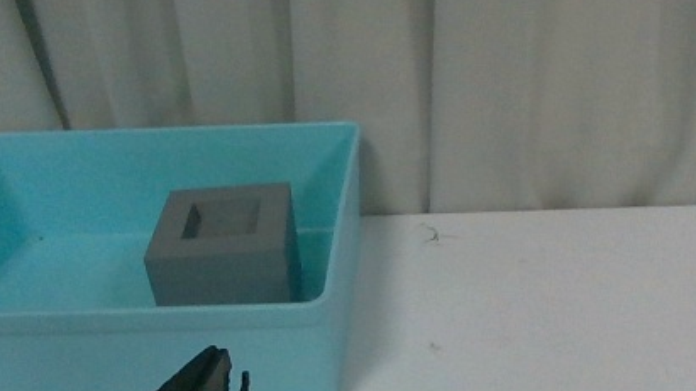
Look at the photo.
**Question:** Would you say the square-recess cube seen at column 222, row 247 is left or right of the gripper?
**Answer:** left

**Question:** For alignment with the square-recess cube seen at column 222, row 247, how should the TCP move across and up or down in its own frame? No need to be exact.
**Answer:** 5 in left; 7 in down

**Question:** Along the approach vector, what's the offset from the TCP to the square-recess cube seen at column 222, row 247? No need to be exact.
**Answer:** roughly 11 in

